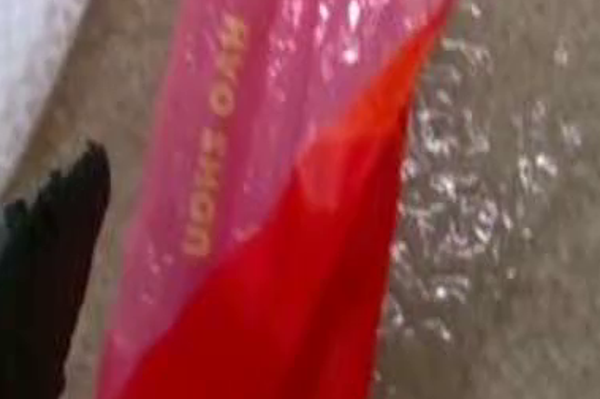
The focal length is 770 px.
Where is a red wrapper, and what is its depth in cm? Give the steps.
Position in the image: (273, 287)
Opposite edges: (155, 118), (402, 173)
Span in the image = √((402 − 155)² + (173 − 118)²) = 253 px
Actual span ≈ 4.4 cm
Distance from the camera = focal length × actual span ÷ span in the image = 770 × 4.4 ÷ 253 = 13.4 cm
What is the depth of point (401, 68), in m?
0.129
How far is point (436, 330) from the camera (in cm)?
16.4
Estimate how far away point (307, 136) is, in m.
0.130
